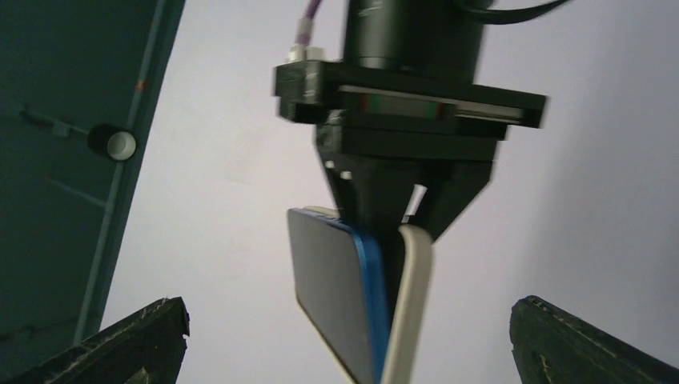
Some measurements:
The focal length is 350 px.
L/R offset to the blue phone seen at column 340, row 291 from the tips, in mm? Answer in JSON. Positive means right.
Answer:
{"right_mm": -3}
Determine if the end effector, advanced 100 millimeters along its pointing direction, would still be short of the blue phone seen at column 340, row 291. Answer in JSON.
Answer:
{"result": false}
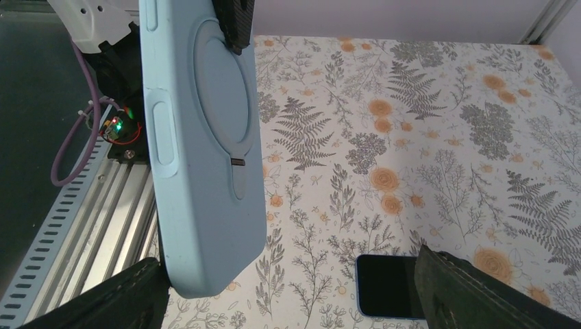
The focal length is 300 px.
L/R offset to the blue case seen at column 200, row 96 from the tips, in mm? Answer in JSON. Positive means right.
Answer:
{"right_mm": -33}
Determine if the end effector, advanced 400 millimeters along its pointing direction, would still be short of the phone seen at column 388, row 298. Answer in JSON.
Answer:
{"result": false}
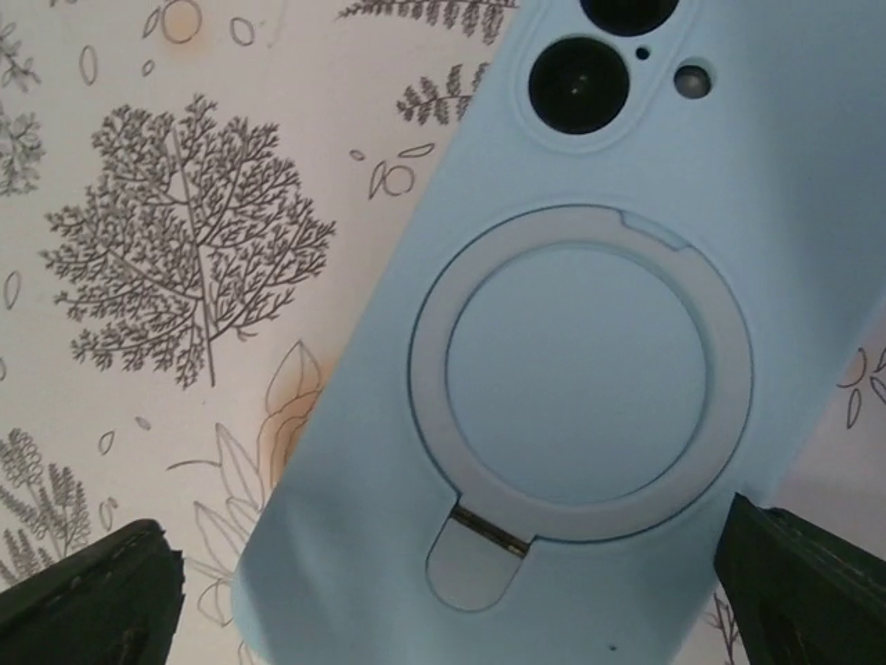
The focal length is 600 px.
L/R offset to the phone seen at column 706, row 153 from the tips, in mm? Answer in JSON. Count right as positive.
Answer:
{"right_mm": 39}
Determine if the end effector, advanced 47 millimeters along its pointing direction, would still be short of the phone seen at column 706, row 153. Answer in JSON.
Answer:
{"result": false}
